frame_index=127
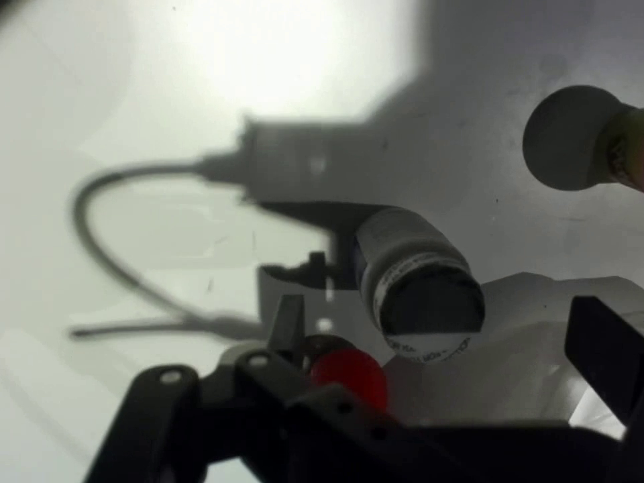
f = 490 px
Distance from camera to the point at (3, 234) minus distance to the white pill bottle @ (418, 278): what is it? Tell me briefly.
Depth difference is 79 mm.
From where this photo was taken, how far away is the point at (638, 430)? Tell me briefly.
Roughly 83 mm from the viewpoint.
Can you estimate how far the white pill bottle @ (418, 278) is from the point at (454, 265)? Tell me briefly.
I'd say 15 mm.
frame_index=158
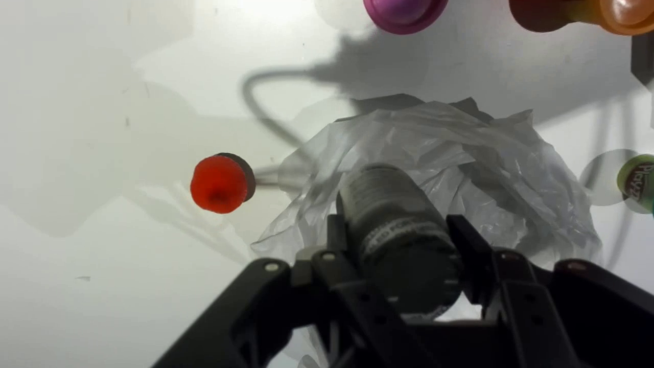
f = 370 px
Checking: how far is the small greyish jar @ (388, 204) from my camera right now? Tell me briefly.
Somewhere near 155 mm.
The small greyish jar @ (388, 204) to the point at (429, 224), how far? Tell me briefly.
About 20 mm, straight-line.
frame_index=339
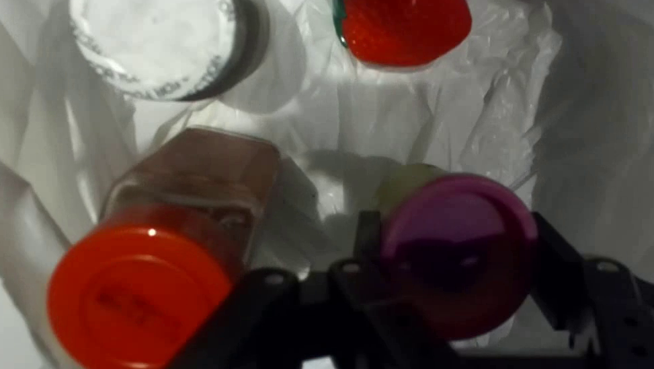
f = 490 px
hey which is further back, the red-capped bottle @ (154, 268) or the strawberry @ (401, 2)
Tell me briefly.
The strawberry, it's more distant.
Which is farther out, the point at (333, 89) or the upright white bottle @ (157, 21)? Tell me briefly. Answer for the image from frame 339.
That would be the point at (333, 89).
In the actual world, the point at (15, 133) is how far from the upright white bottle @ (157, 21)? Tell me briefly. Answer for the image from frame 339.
It's about 66 mm.
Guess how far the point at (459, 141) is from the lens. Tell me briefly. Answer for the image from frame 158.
About 251 mm.
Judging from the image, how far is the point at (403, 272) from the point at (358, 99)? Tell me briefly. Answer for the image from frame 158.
About 189 mm.
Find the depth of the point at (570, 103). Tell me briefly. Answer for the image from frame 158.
It's roughly 294 mm from the lens.
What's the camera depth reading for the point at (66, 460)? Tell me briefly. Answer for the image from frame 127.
Around 296 mm.
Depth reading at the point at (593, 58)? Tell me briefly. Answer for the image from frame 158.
The point at (593, 58) sits about 280 mm away.
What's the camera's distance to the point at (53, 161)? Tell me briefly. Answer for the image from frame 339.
165 mm, roughly.
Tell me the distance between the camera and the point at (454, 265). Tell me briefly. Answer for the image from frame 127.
Close to 182 mm.
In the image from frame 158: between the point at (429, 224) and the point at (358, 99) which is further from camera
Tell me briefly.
Farther: the point at (358, 99)
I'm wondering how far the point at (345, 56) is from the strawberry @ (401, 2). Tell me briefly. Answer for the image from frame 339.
Looks like 45 mm.
